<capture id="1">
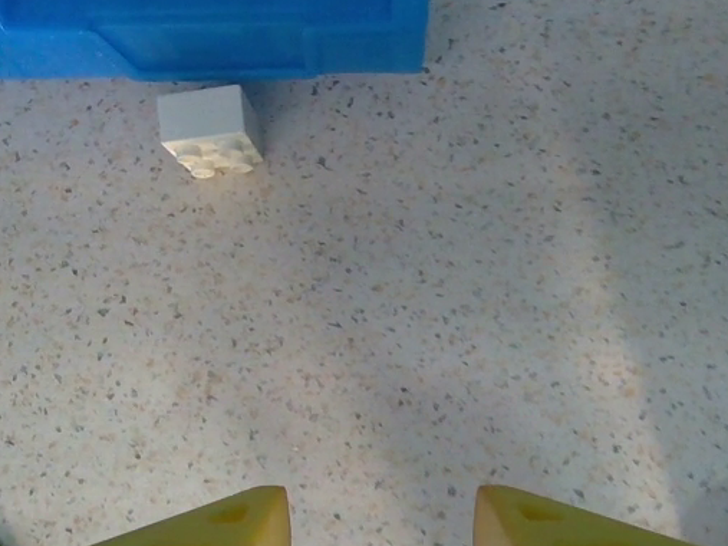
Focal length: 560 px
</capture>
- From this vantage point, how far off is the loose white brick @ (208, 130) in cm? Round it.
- It's about 21 cm away.
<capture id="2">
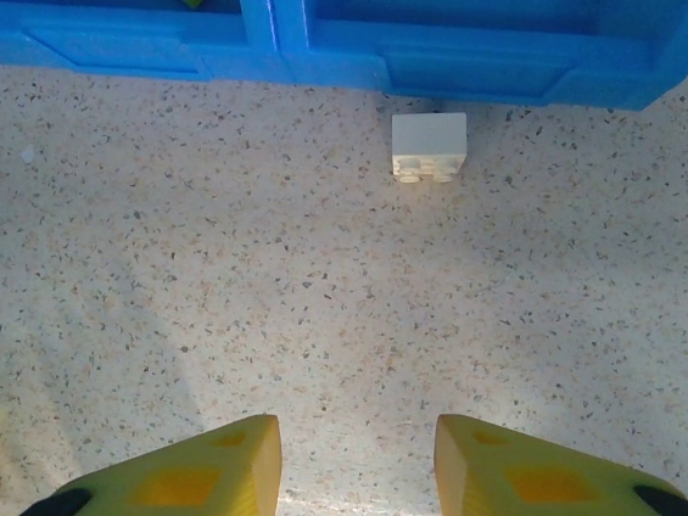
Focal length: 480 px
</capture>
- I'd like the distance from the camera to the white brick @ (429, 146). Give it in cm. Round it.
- Its depth is about 20 cm.
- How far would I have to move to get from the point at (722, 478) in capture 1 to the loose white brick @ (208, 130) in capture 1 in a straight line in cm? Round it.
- That's roughly 24 cm.
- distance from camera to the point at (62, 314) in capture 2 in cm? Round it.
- The point at (62, 314) in capture 2 sits about 25 cm away.
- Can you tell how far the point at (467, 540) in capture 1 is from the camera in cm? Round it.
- Roughly 21 cm from the viewpoint.
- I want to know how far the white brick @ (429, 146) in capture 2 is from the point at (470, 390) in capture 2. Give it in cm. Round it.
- 11 cm
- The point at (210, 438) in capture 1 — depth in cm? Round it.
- The depth is 22 cm.
